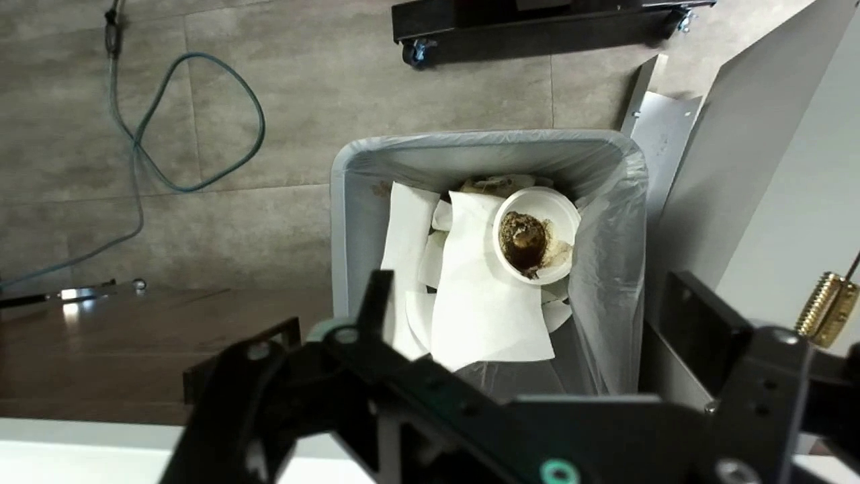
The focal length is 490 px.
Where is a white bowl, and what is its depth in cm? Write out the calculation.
Position in the image: (539, 202)
Endpoints: (524, 281), (544, 186)
Size in pixels = sqrt((544 - 524)^2 + (281 - 186)^2) = 97 px
Physical size: about 15.3 cm
Depth = focal length * physical size / size in pixels = 490 * 15.3 / 97 = 77.3 cm
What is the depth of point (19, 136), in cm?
142.2
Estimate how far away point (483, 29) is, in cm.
101.1
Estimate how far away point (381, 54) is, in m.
1.16
